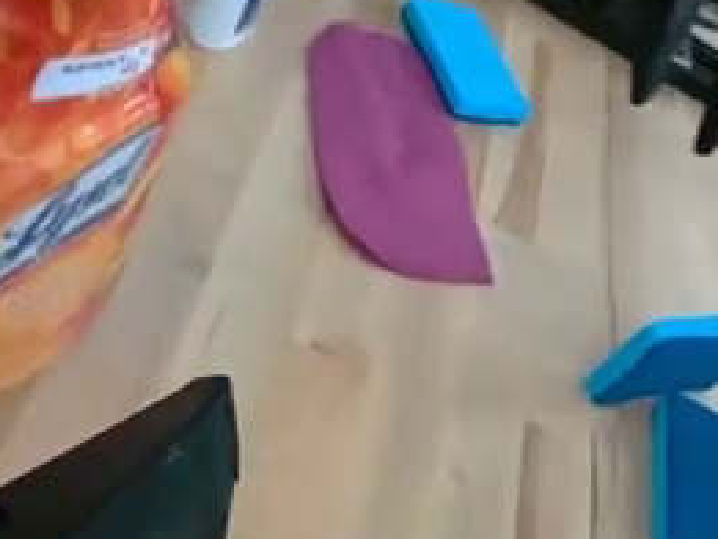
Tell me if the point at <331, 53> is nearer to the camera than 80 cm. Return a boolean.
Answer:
true
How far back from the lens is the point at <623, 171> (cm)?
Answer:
64.9 cm
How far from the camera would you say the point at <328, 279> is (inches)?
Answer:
18.3 in
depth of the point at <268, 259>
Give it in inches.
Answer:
17.9 in
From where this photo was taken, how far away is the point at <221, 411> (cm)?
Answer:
10.1 cm
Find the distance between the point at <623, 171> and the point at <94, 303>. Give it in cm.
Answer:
42.1 cm
